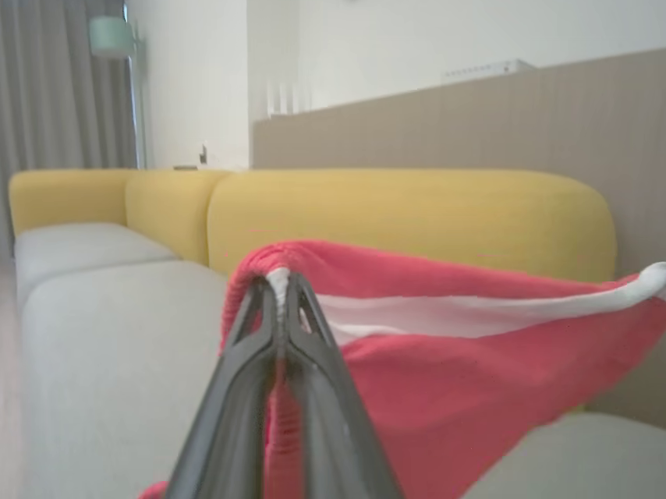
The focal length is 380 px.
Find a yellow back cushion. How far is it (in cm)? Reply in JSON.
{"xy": [515, 221], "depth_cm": 55.4}
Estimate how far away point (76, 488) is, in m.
0.401
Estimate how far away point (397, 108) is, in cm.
104.3
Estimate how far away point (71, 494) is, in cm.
39.5
